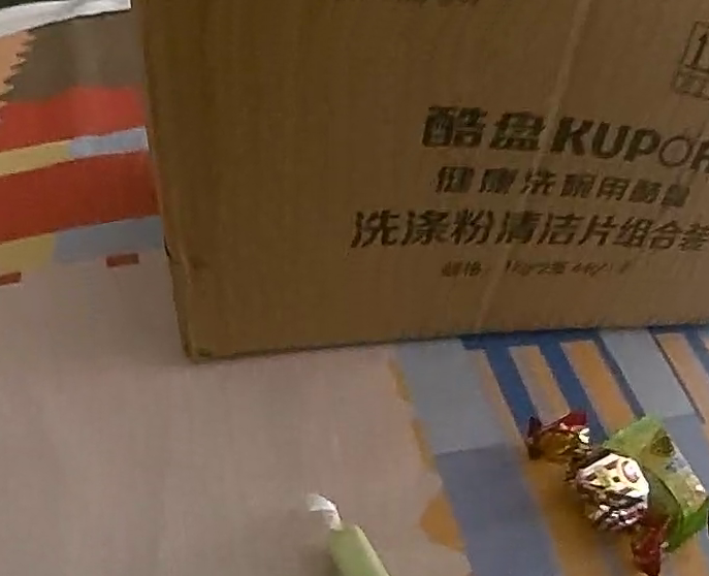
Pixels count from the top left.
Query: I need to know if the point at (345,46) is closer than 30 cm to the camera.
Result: Yes.
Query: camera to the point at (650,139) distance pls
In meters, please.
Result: The point at (650,139) lies at roughly 0.173 m from the camera.
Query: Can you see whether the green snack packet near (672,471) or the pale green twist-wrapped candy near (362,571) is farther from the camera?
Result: Seen from the camera, of the green snack packet near (672,471) and the pale green twist-wrapped candy near (362,571) the further one is the green snack packet.
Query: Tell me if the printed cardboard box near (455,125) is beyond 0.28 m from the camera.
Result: No.
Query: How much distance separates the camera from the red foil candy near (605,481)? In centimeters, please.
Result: The distance from the camera to the red foil candy near (605,481) is 17.2 cm.
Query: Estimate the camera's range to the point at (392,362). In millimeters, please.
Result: Measured from the camera, the point at (392,362) is 219 mm away.
